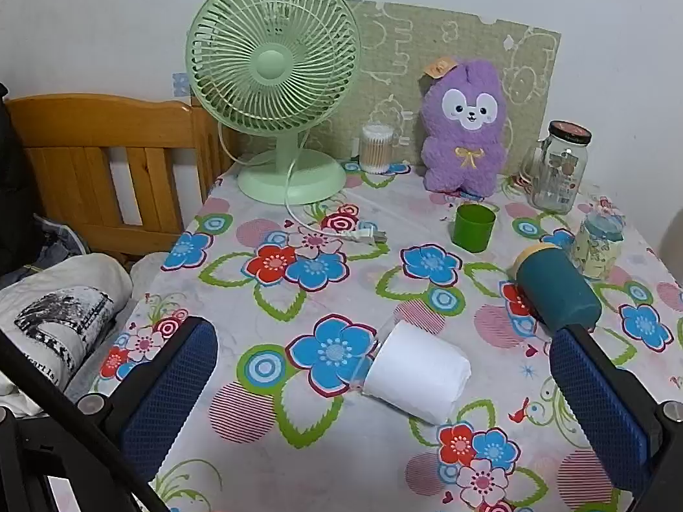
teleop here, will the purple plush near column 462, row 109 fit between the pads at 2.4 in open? No.
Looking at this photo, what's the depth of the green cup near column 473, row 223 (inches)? About 19.4 in.
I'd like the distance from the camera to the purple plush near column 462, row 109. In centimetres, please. About 60.8 cm.
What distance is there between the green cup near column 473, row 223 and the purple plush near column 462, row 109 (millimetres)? About 210 mm.
